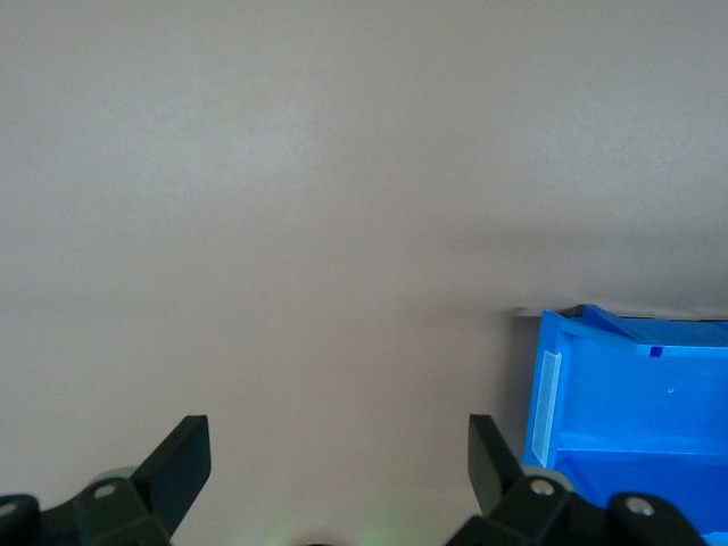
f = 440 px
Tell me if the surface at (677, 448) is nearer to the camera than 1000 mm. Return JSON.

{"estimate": true}

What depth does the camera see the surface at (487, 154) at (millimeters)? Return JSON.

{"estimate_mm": 561}

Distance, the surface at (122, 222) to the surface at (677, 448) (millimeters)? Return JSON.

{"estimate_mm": 845}

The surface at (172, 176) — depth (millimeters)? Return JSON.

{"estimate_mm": 579}

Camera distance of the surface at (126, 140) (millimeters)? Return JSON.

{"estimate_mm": 571}

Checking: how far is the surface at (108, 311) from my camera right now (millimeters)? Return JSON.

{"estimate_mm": 618}

